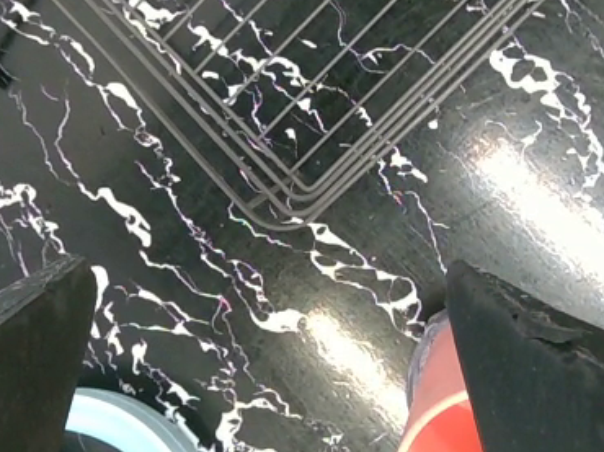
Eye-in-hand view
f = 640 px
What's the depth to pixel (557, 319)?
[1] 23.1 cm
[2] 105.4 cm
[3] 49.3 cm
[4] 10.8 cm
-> 4
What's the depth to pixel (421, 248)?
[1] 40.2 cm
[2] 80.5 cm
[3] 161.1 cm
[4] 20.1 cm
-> 1
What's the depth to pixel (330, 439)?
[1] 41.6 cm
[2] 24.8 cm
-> 1
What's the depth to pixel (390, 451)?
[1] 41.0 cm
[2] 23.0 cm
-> 1
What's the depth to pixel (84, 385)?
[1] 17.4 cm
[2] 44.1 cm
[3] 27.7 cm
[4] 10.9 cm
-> 2
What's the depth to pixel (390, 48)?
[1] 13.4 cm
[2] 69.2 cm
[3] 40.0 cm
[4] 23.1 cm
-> 3
